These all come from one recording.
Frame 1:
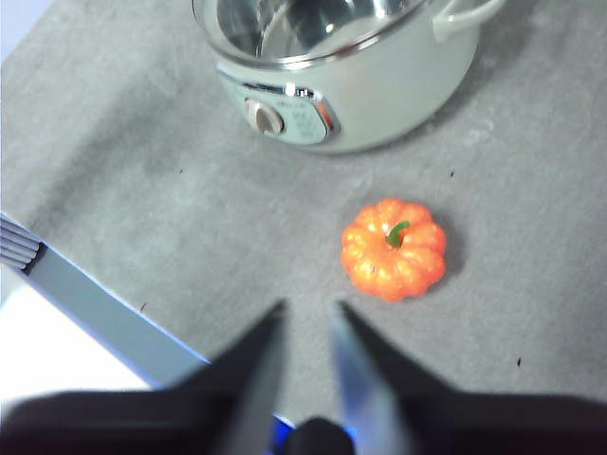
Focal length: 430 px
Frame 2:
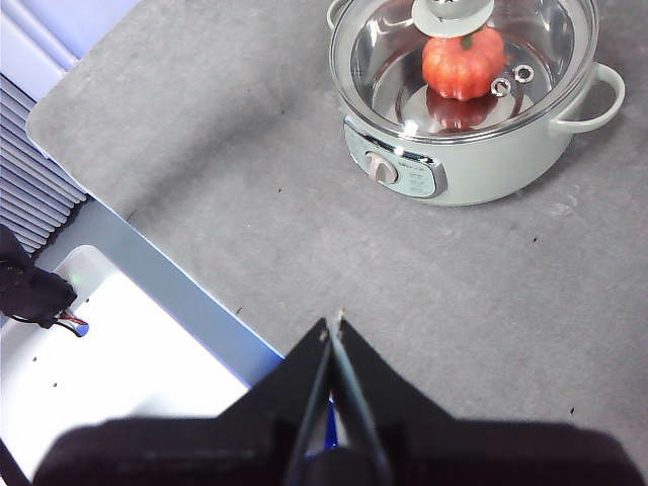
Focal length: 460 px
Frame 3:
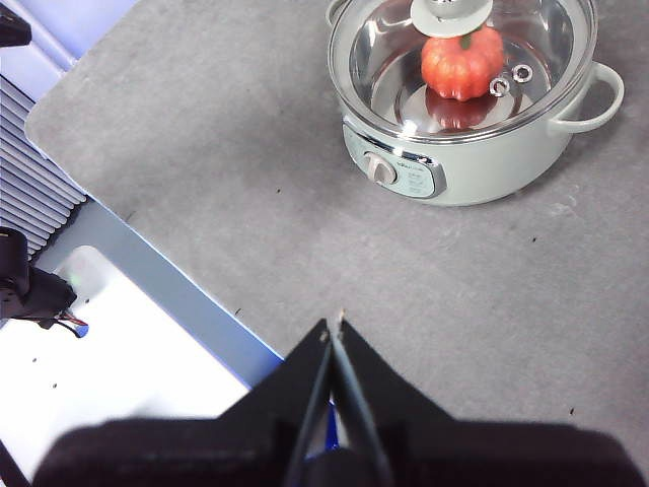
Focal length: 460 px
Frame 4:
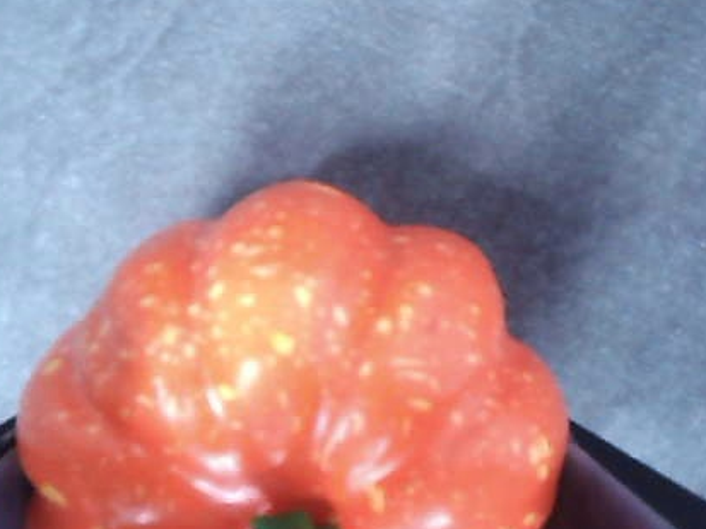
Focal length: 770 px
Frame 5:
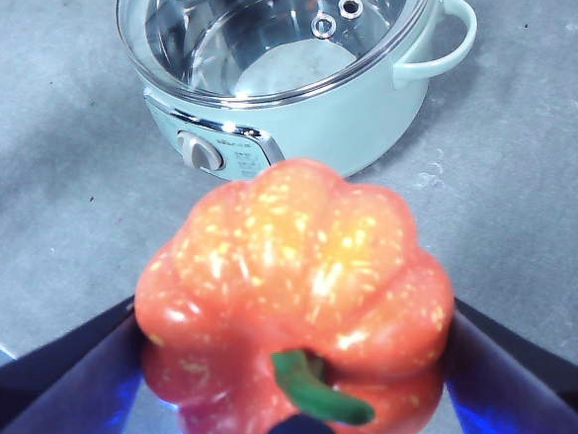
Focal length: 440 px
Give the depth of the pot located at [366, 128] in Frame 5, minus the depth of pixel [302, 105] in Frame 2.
-29.2 centimeters.
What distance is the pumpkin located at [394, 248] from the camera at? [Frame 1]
Approximately 32.8 centimeters.
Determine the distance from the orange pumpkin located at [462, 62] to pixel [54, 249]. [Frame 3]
Approximately 161.1 centimeters.
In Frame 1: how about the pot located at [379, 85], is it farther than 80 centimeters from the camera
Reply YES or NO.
NO.
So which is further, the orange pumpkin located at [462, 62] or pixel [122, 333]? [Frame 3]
Pixel [122, 333].
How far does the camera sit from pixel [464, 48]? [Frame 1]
Approximately 36.0 centimeters.
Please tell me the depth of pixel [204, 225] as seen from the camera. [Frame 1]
Approximately 46.0 centimeters.
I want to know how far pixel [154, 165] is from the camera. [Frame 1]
Approximately 52.0 centimeters.
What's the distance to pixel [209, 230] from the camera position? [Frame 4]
Approximately 10.8 centimeters.
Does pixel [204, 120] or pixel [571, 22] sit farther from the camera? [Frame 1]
Pixel [204, 120].
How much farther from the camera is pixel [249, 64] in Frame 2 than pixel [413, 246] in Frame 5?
58.1 centimeters.
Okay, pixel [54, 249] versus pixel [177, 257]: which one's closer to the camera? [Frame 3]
Pixel [177, 257].
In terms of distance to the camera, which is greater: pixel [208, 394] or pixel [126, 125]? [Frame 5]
Pixel [126, 125].
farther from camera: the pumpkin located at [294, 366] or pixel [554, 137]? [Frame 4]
Pixel [554, 137].
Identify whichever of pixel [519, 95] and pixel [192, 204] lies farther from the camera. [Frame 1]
Pixel [192, 204].
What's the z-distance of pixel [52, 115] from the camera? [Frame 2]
Approximately 74.5 centimeters.
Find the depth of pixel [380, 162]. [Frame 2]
Approximately 43.9 centimeters.
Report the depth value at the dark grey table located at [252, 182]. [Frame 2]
Approximately 59.4 centimeters.
